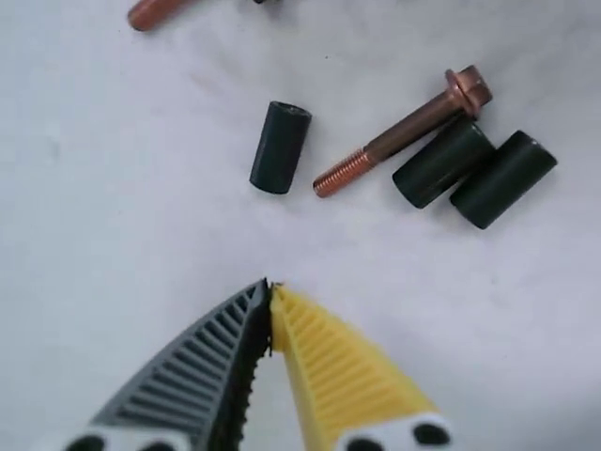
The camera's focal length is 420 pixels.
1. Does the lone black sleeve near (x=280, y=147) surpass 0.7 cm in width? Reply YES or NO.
YES.
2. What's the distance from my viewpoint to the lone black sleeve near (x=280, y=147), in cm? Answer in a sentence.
The depth of the lone black sleeve near (x=280, y=147) is 17.3 cm.
